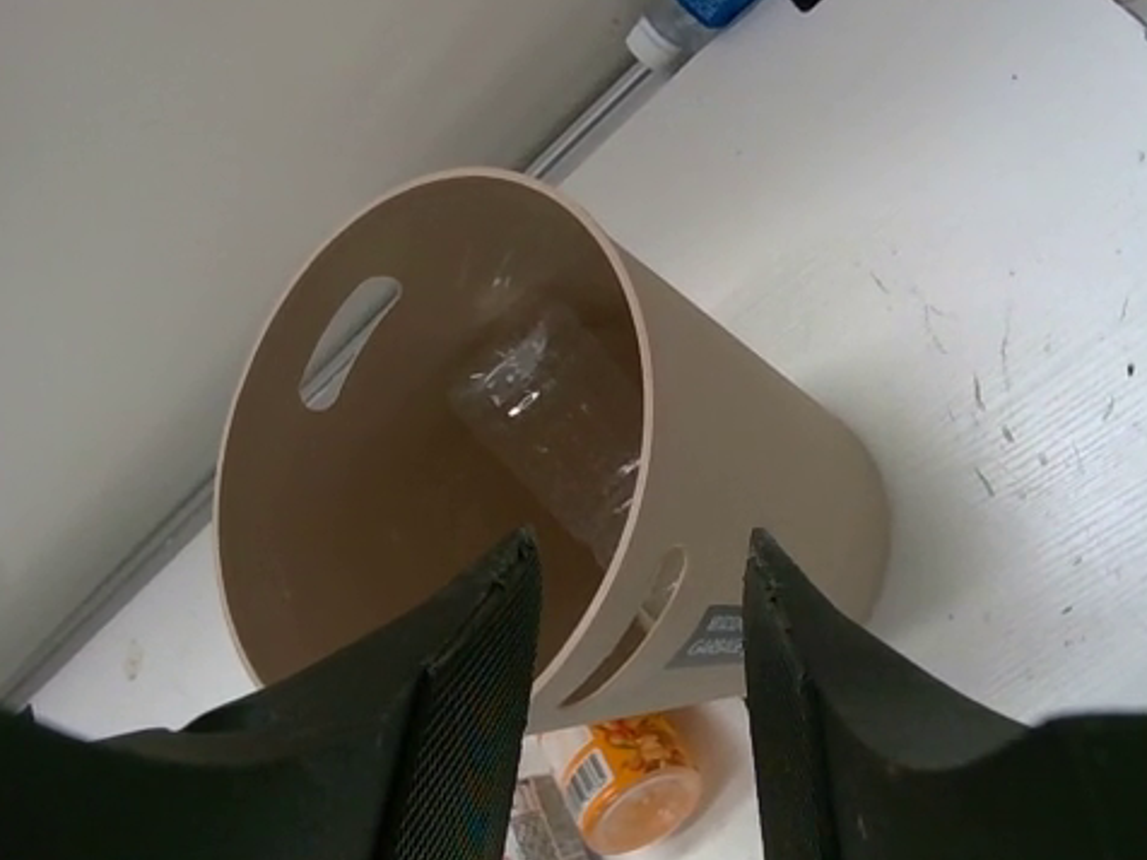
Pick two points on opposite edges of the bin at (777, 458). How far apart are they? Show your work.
True size ≈ 28.9 cm
Opposite edges: (234, 400), (888, 520)
Apparent size = √((888 - 234)² + (520 - 400)²) = 665 px
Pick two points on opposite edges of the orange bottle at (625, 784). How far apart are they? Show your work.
True size ≈ 6.3 cm
Opposite edges: (569, 811), (691, 753)
Apparent size = √((691 - 569)² + (811 - 753)²) = 135 px
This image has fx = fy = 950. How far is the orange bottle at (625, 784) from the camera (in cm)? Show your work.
Depth = focal length · true size / apparent size = 950 · 6.3 / 135 = 44.3 cm
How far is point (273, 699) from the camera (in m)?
0.081
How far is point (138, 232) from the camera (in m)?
0.569
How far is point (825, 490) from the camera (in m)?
0.378
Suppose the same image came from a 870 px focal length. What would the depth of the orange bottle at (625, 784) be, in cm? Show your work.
Depth = focal length · true size / apparent size = 870 · 6.3 / 135 = 40.6 cm
